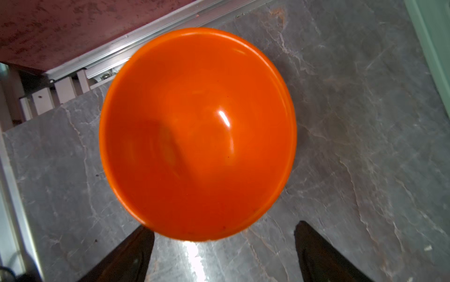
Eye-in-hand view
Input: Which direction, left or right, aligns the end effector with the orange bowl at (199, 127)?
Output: The answer is left.
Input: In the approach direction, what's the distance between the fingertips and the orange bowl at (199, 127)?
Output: About 6.2 centimetres.
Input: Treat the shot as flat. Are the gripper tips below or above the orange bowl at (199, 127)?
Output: In the shot, the gripper tips are below the orange bowl at (199, 127).
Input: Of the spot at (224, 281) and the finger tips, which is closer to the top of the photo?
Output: The finger tips are nearer the top of the photo than the spot at (224, 281).
